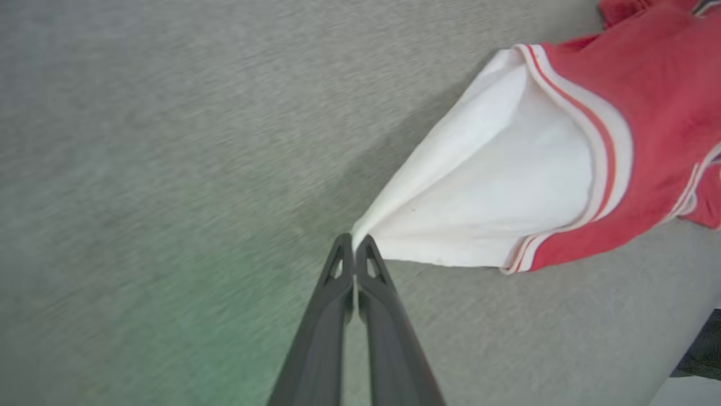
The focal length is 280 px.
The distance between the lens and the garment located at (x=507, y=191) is 148 millimeters.
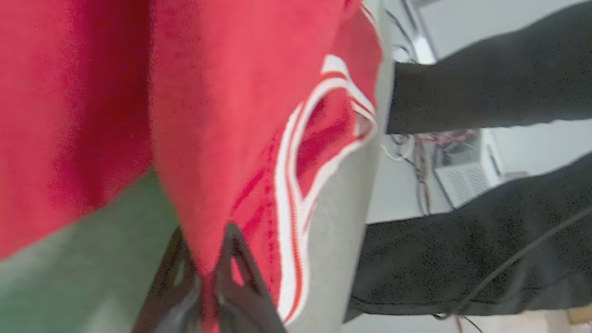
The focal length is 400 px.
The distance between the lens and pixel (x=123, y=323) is 103 millimeters.
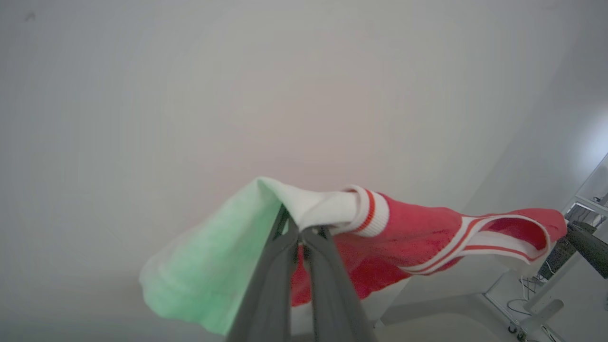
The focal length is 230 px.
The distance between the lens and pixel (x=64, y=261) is 275 millimeters.
